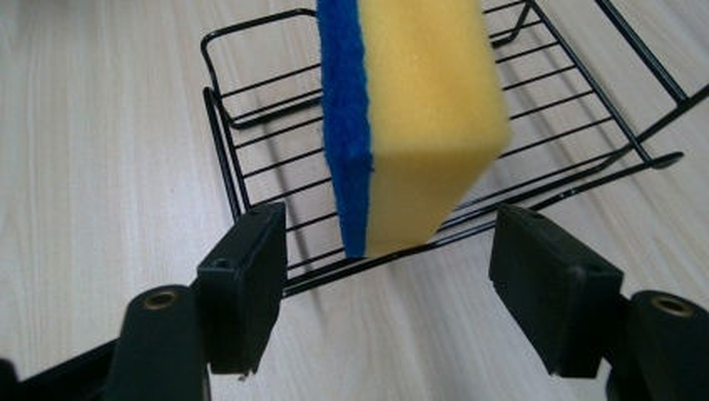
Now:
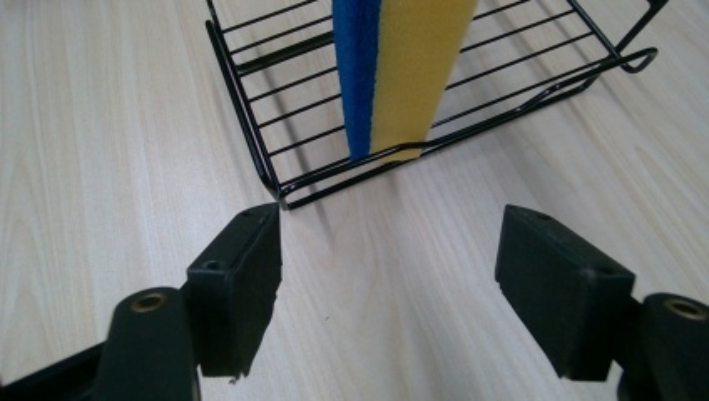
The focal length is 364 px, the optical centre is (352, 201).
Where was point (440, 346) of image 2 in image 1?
out of view
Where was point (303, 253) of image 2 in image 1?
[293, 336]
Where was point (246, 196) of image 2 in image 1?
hidden
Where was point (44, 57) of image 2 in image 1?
[44, 103]
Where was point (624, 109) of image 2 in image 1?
[643, 193]
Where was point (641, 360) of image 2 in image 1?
on the gripper
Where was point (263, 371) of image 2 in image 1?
out of view
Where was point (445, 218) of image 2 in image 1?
[445, 307]
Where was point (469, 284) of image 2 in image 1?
[466, 385]
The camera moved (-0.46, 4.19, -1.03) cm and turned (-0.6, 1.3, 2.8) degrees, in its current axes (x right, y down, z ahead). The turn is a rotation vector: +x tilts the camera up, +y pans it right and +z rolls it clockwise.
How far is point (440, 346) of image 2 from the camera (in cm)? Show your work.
Same point in image 1: out of view, so can't triangulate
Depth by eye ≈ 18.0 cm
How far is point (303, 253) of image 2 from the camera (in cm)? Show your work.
Same point in image 1: (293, 336)
Lens distortion: small
Without the rotation = (293, 336) rotated by (0.6, -1.3, -2.8) degrees = (291, 335)
Disparity in y = 335 − 253 = 82 px
Pixels from centre = 335 − 201 = 134 px
Depth = (focal length × move down − pixels from centre × move ahead) ÷ disparity = (364 × 4.19 − 134 × (-1.03)) ÷ 82 = (1525.16 − (-138.02)) ÷ 82 = 1663.18 ÷ 82 = 20.3 cm
